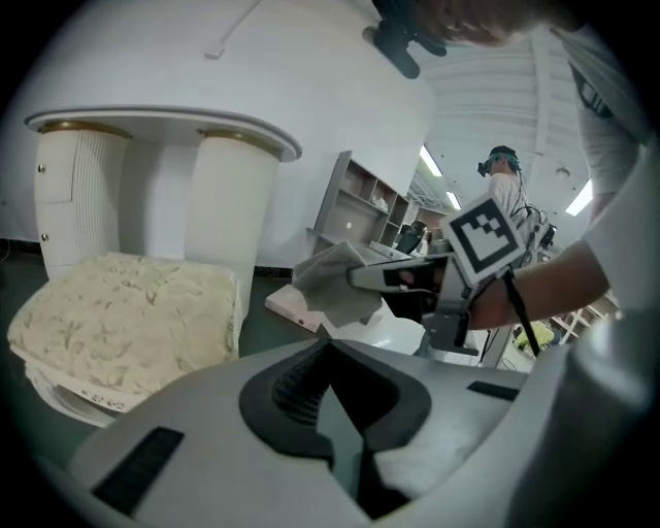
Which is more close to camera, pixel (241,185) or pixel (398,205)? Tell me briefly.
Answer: Between pixel (241,185) and pixel (398,205), the one that comes first in depth is pixel (241,185).
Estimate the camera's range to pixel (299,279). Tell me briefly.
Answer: Pixel (299,279) has a depth from the camera of 21.1 centimeters.
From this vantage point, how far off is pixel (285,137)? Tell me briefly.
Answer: From the lens, pixel (285,137) is about 33.9 centimeters away.
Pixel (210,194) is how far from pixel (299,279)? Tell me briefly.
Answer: distance from pixel (299,279) to pixel (210,194) is roughly 40.5 centimeters
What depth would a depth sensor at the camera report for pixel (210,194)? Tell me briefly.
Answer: From where the picture was taken, pixel (210,194) is about 36.4 centimeters away.
